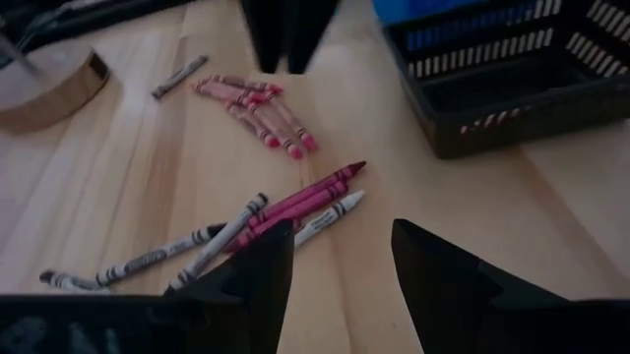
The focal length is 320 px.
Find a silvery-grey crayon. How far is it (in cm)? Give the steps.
Position in the image: (119, 271)
Edges: (97, 281), (222, 228)
Apparent size = sqrt((222 - 97)^2 + (281 - 228)^2) = 136 px
Physical size: about 8.8 cm
Distance = focal length * physical size / apparent size = 320 * 8.8 / 136 = 20.7 cm
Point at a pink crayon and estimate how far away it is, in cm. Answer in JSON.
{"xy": [285, 141], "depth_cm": 25.3}
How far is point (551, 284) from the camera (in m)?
0.159
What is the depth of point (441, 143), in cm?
19.3
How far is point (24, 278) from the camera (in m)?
0.228
